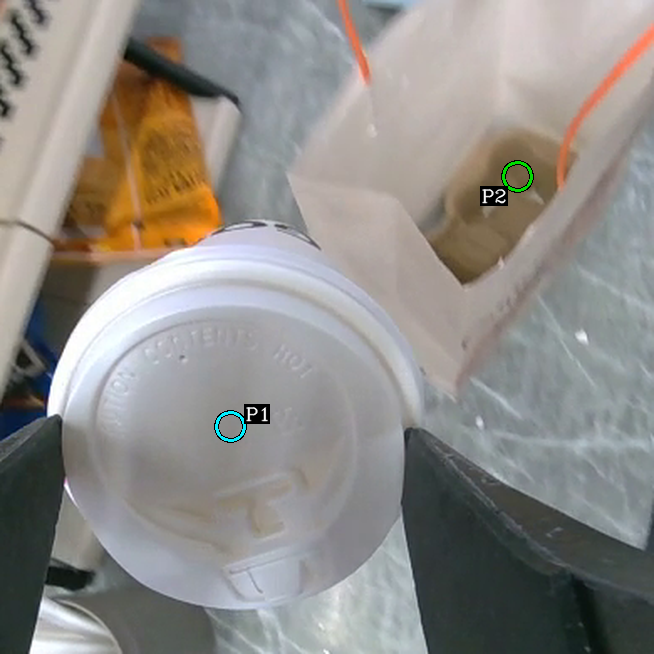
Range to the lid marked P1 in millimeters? About 146 mm.
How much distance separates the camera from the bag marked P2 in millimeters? About 555 mm.
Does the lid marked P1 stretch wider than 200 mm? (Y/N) N.
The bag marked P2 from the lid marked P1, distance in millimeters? About 497 mm.
